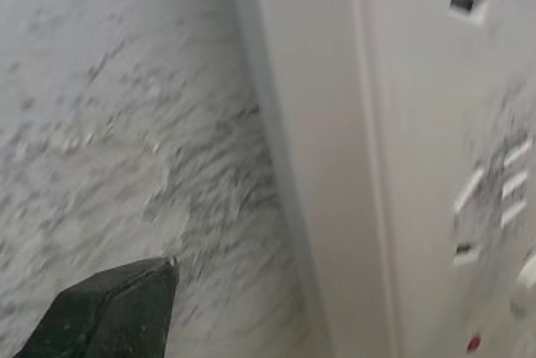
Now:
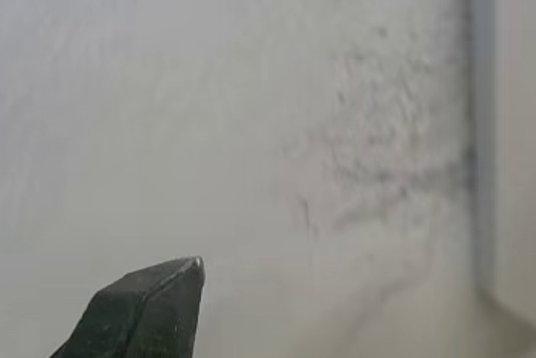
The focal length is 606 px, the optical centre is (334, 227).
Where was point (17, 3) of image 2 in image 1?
out of view
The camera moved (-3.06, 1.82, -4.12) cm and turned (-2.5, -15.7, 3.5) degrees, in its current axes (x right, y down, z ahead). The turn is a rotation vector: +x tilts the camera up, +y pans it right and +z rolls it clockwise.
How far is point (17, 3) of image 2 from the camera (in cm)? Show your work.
Same point in image 1: out of view, so can't triangulate
Depth by eye: about 9.3 cm
